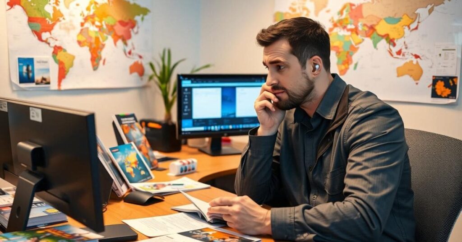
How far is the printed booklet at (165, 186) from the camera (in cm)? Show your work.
Edges: (130, 184), (209, 186)
Actual size ≈ 35.2 cm
Apparent size = √((209 - 130)² + (186 - 184)²) = 79 px
Focal length ≈ 440 px
Depth = focal length × actual size / apparent size = 440 × 35.2 / 79 = 196.1 cm
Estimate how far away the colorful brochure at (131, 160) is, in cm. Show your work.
Edges: (120, 144), (142, 182)
Actual size ≈ 20.1 cm
Apparent size = √((142 - 120)² + (182 - 144)²) = 44 px
Depth = focal length × actual size / apparent size = 440 × 20.1 / 44 = 201.0 cm
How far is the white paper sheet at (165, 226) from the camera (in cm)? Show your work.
Edges: (122, 220), (219, 226)
Actual size ≈ 32.4 cm
Apparent size = √((219 - 122)² + (226 - 220)²) = 97 px
Depth = focal length × actual size / apparent size = 440 × 32.4 / 97 = 147.0 cm
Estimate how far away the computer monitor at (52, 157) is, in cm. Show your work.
Edges: (89, 112), (89, 228)
Actual size ≈ 30.6 cm
Apparent size = 228 - 112 = 116 px
Depth = focal length × actual size / apparent size = 440 × 30.6 / 116 = 116.1 cm
